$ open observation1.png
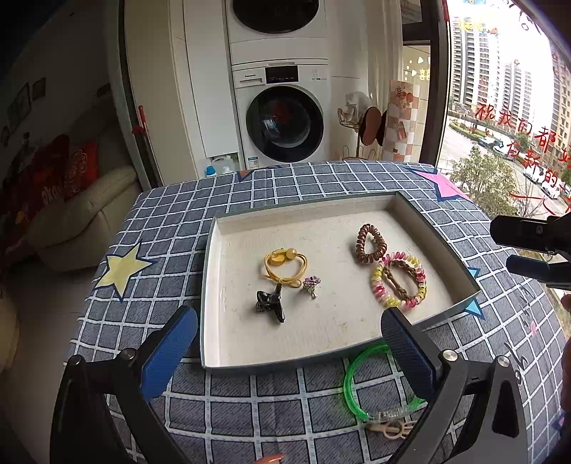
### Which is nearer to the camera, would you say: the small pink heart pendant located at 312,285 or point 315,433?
Point 315,433

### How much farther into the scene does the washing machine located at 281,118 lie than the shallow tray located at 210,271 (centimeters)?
91cm

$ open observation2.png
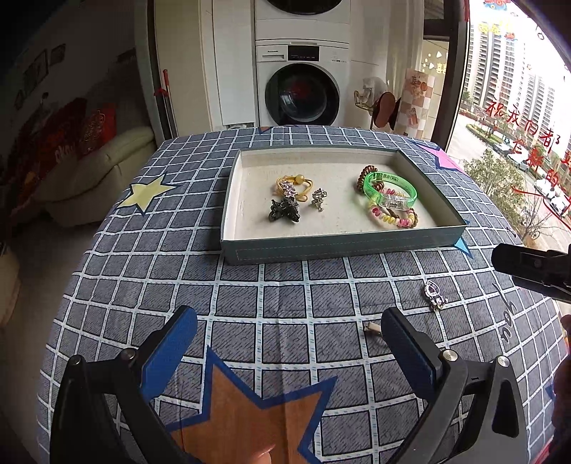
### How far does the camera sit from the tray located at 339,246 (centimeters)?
21cm

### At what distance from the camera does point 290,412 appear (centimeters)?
13cm

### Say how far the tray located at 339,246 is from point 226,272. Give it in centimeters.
11cm

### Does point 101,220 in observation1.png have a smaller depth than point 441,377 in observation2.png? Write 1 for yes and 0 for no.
0

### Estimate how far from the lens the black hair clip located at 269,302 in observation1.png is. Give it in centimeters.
21cm

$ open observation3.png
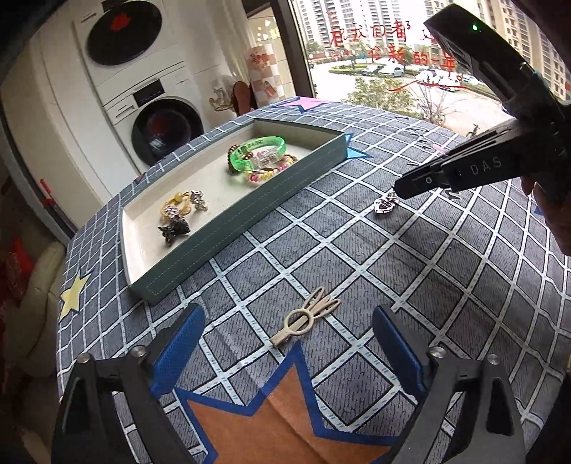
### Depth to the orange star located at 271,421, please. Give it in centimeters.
10cm

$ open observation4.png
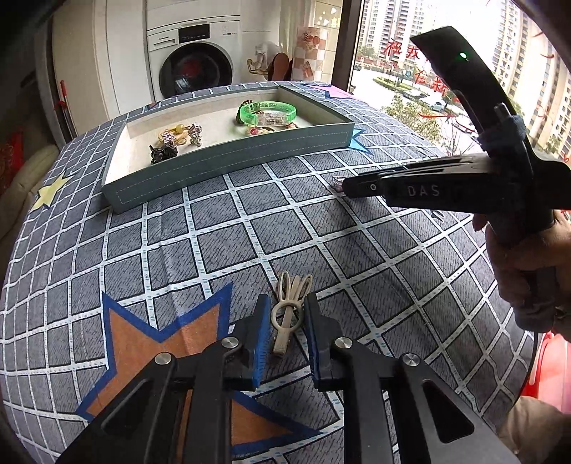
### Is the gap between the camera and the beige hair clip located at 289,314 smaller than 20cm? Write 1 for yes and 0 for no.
1

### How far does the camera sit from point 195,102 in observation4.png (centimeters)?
29cm

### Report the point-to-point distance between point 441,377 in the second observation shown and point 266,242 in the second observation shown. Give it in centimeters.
17cm

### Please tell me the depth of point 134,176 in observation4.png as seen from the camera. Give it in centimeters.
15cm

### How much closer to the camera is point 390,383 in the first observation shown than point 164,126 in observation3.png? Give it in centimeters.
88cm

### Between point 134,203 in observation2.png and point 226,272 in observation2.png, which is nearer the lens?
Point 226,272 in observation2.png

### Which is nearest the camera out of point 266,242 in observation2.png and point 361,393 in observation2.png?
Point 361,393 in observation2.png

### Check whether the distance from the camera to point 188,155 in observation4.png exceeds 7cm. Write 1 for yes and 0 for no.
1

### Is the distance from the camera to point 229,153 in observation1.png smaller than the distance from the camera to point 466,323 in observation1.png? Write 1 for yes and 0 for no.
0

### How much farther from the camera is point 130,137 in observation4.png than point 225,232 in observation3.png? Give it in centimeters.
6cm

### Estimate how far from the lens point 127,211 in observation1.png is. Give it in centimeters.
98cm

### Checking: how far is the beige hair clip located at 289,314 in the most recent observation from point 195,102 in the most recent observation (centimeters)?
36cm

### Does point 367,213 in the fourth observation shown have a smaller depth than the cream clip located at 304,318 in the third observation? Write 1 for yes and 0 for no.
0

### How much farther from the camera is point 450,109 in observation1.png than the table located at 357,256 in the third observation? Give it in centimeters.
63cm

